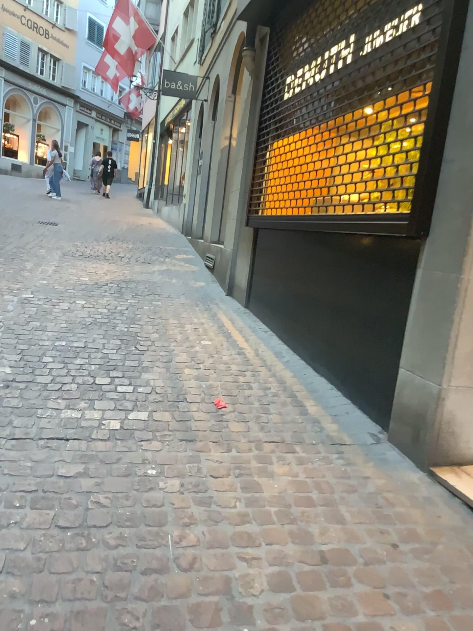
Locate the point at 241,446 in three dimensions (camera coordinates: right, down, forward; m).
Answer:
(0.03, 0.65, 2.47)

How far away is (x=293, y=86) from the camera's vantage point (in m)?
4.28

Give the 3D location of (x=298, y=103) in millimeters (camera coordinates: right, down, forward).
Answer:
(491, -1610, 4121)

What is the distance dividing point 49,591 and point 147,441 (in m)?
0.95

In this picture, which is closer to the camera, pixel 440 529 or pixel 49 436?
pixel 440 529

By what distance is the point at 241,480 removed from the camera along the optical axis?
2.18 meters

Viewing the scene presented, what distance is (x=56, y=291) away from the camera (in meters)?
4.89

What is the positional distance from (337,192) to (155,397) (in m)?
1.70

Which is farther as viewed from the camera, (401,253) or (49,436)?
(401,253)

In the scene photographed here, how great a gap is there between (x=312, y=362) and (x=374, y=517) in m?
1.69

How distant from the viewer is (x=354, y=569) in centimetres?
172

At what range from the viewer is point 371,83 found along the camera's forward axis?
2977 millimetres

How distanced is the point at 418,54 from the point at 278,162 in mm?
1766

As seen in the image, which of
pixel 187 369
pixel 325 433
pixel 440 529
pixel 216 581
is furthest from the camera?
pixel 187 369

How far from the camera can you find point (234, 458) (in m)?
2.35

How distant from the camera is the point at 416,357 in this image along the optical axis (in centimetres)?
252

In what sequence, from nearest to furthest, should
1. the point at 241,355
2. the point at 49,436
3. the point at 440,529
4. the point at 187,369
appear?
the point at 440,529 < the point at 49,436 < the point at 187,369 < the point at 241,355

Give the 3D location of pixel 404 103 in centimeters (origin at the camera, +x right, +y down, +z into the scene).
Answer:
(87, -106, 270)

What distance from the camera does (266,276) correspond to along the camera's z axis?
4.76 m

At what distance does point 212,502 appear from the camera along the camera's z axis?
1993 millimetres

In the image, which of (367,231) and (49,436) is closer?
(49,436)

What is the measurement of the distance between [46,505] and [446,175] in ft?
7.10

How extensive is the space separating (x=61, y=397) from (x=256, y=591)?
157 cm
